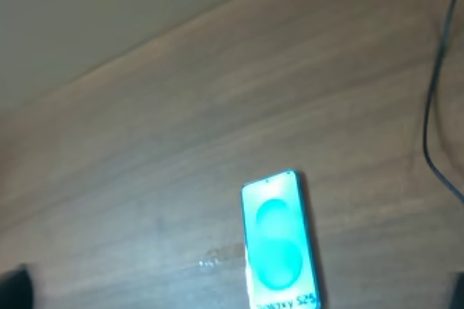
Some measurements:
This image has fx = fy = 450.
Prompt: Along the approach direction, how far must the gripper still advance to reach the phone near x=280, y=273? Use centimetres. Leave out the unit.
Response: 27

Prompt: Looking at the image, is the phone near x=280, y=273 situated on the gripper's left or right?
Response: right

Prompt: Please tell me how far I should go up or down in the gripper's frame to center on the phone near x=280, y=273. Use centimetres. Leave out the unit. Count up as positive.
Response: -24

